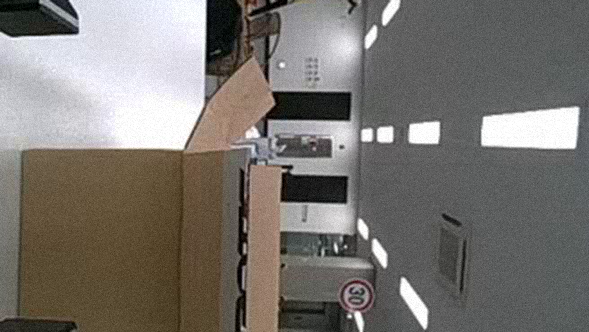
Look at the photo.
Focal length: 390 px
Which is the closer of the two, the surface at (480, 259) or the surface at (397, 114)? the surface at (480, 259)
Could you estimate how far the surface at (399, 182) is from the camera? 6.76 m
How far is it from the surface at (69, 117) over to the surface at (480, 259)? 4.03 m
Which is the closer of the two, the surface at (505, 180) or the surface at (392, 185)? the surface at (505, 180)
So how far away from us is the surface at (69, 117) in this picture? 0.34 m
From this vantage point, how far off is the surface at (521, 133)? 3.11 m
